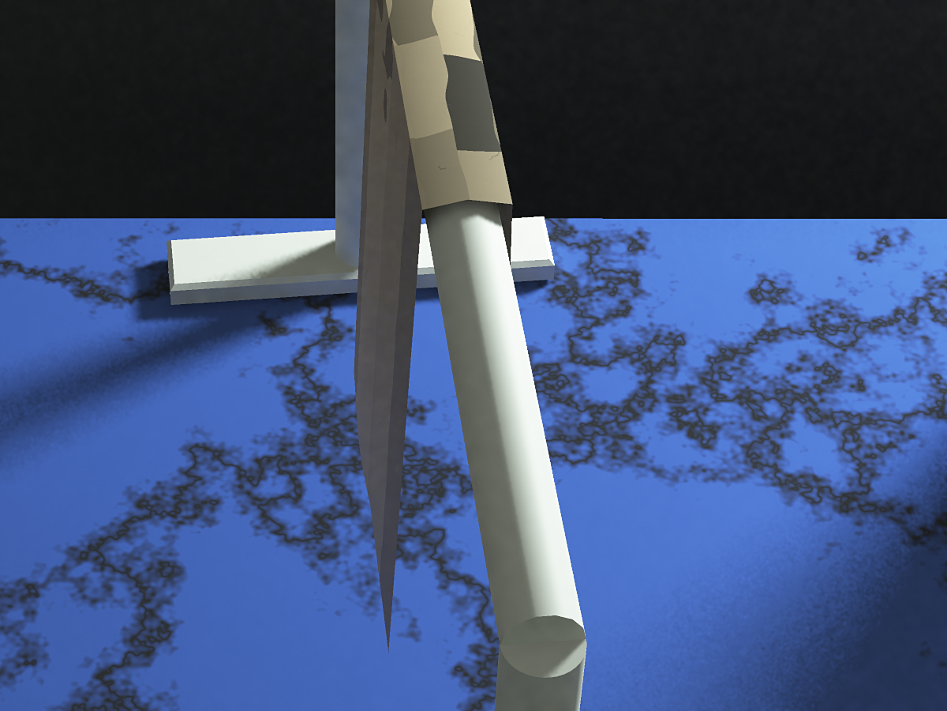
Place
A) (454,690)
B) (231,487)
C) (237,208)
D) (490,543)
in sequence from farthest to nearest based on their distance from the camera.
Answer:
(237,208), (231,487), (454,690), (490,543)

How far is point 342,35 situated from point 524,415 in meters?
0.370

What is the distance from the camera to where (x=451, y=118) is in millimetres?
735

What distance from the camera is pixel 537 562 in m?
0.629

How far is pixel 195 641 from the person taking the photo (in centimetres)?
96.4

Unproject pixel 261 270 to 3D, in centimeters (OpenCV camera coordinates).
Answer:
(-8.8, -3.5, 108.3)

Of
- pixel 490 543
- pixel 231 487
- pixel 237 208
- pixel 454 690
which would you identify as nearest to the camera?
pixel 490 543

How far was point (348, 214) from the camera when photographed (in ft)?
3.500

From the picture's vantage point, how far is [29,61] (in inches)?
49.95

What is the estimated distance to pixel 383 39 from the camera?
0.784 m

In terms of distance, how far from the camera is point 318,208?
1.347 m

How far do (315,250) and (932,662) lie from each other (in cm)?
30.9

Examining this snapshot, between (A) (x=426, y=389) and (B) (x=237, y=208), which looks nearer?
(A) (x=426, y=389)

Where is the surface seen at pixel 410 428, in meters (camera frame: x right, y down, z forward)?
(-0.025, 0.029, 1.041)

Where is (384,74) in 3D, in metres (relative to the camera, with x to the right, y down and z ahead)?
(-0.027, -0.084, 0.786)

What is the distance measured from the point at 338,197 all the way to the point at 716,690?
0.848ft

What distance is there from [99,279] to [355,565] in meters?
0.187

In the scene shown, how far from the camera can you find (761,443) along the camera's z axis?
1043 millimetres

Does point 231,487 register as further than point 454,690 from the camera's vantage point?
Yes

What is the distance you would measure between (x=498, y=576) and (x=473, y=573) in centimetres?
36.1

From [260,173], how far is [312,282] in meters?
0.256

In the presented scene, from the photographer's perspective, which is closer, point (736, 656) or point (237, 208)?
point (736, 656)

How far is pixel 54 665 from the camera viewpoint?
0.954m
